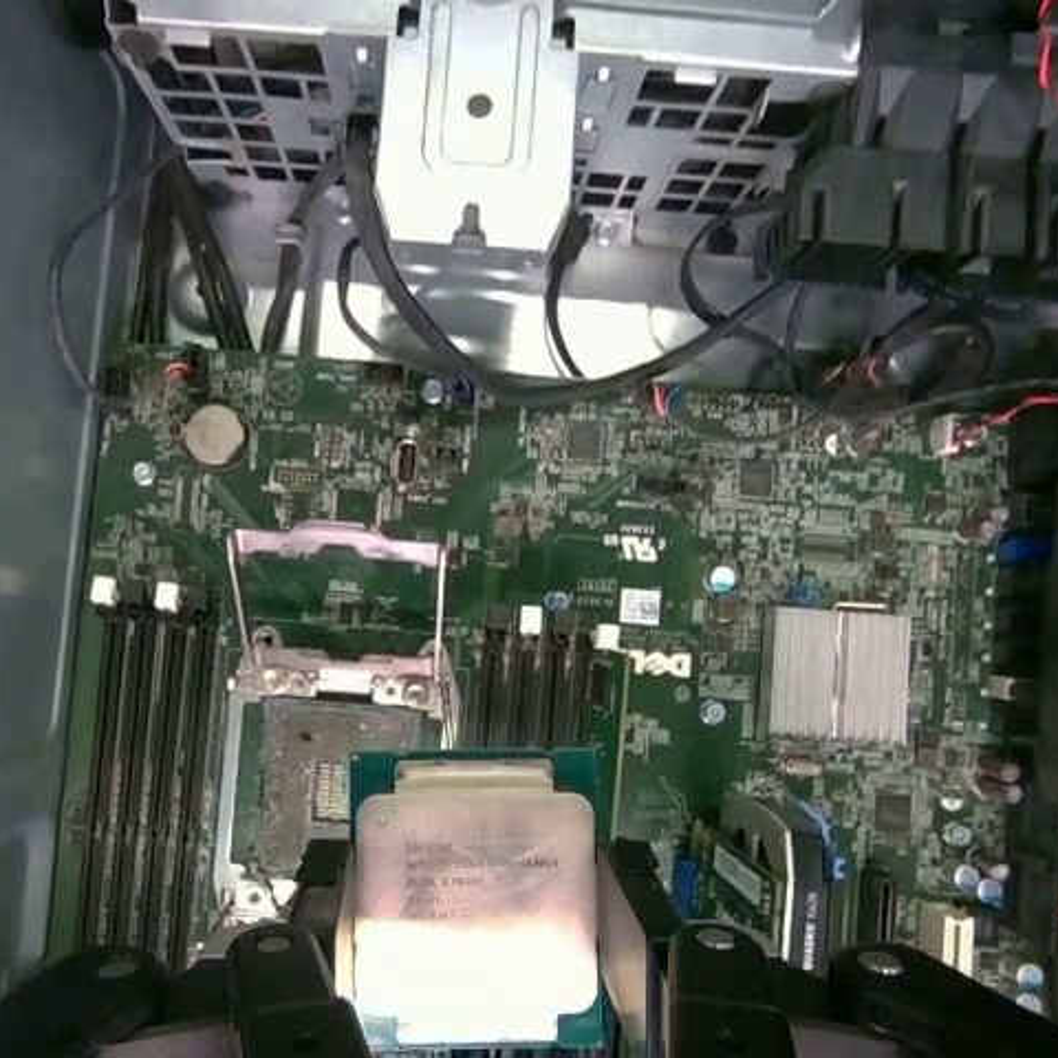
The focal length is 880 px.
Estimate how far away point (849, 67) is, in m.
0.218
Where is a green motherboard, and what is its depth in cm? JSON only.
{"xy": [646, 578], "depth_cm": 29.0}
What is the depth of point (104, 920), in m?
0.283
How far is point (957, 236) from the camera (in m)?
0.219
